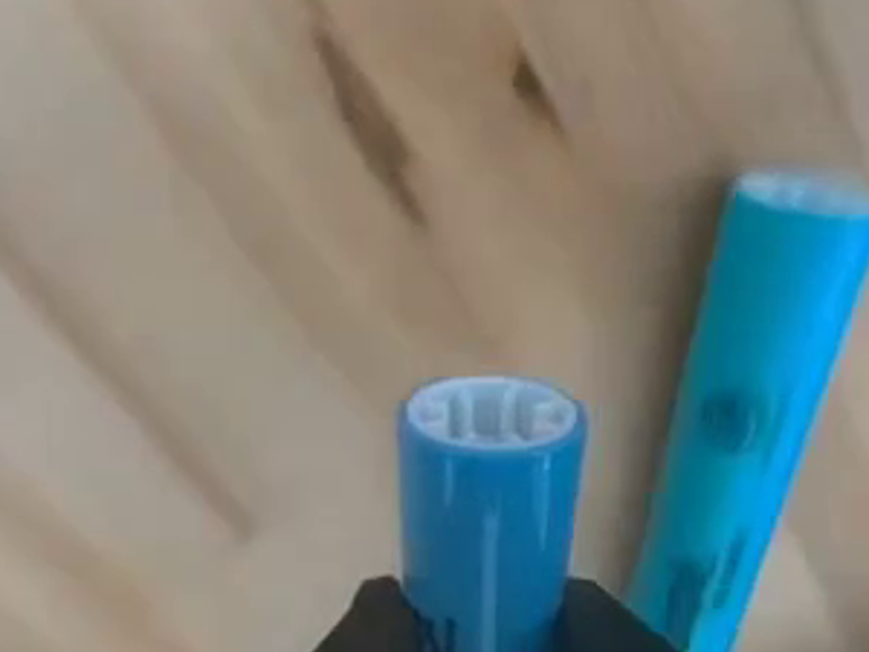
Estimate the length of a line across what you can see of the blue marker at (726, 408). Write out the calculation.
True size: about 1.7 cm
Edges: (679, 393), (806, 435)
Apparent size = sqrt((806 - 679)^2 + (435 - 393)^2) = 134 px
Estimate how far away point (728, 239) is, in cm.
11.5
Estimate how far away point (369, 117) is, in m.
0.114
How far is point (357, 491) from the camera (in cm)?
14.3
